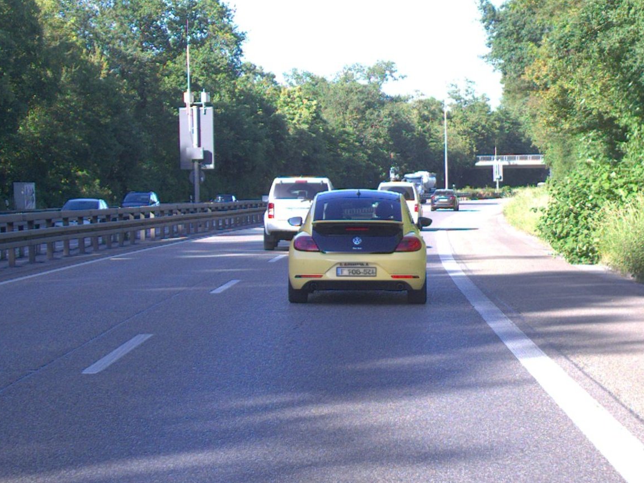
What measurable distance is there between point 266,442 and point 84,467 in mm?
1315

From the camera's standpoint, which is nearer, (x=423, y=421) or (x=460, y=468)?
(x=460, y=468)

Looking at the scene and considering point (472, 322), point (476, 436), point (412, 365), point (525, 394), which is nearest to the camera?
point (476, 436)

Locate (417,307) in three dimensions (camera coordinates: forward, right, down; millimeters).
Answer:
(23401, 1165, 801)

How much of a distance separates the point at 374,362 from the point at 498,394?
2.58 metres

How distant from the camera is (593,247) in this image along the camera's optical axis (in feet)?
128

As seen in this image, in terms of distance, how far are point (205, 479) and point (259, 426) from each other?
216 cm

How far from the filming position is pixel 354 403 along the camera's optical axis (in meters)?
13.2

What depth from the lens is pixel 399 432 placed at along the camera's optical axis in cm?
1177

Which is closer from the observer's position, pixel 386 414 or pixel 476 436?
pixel 476 436

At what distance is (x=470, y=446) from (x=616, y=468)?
1.08 meters

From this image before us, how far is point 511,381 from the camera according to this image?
14806 mm

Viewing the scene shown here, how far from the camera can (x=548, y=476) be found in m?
10.1

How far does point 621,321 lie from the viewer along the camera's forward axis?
2109cm

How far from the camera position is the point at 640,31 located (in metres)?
44.5

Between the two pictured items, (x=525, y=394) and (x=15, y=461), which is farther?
(x=525, y=394)

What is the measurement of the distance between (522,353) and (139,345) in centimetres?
354

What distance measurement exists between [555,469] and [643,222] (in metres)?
26.6

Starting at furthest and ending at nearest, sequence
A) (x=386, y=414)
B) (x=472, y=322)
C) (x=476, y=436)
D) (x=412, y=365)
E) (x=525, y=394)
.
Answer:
(x=472, y=322), (x=412, y=365), (x=525, y=394), (x=386, y=414), (x=476, y=436)

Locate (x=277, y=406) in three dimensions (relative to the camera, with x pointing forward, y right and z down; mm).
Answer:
(13128, -300, 1121)

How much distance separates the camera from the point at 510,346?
18.0m

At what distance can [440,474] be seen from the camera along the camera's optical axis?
10187mm

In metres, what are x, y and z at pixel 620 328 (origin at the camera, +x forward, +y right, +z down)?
(20.19, 3.16, 0.91)
